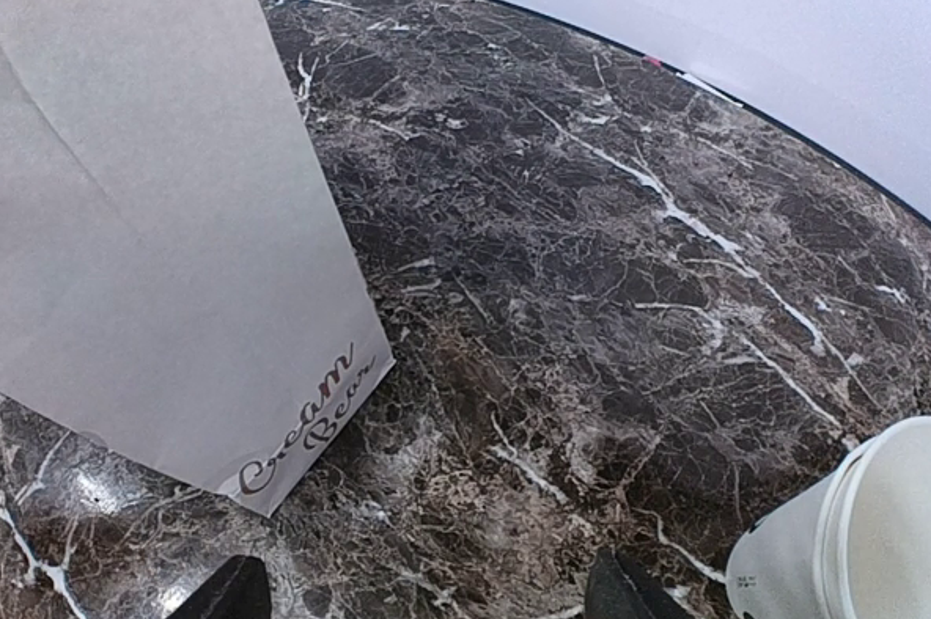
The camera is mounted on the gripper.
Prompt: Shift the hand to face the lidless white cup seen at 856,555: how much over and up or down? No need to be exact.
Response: Right 126 mm; down 25 mm.

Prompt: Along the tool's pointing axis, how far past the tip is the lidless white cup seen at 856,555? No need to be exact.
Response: 9 mm.

